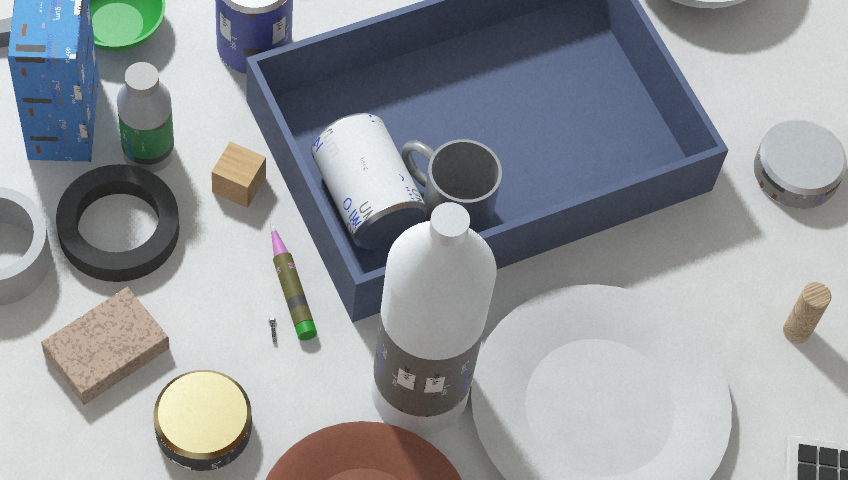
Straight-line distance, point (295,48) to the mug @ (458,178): 0.20 meters.
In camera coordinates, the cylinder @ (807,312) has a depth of 1.72 meters.
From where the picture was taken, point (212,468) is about 1.66 meters away.
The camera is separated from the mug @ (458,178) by 1.81 meters.
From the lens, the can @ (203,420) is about 1.66 meters away.
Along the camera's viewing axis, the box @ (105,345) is 1.69 meters out.
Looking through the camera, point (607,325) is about 1.76 meters away.
